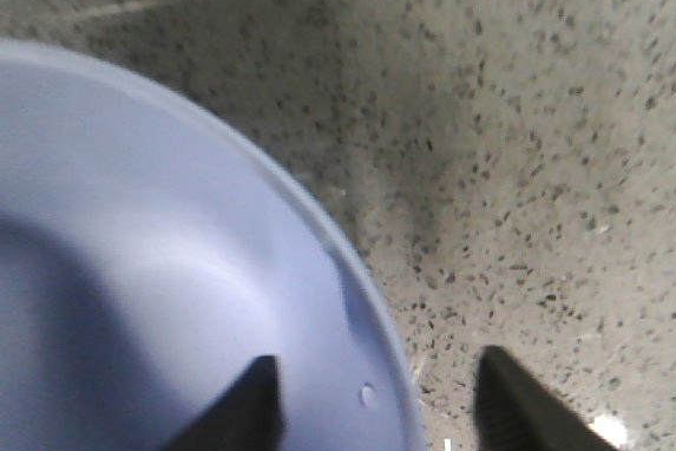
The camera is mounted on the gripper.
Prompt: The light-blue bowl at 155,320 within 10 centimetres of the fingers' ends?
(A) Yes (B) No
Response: (A)

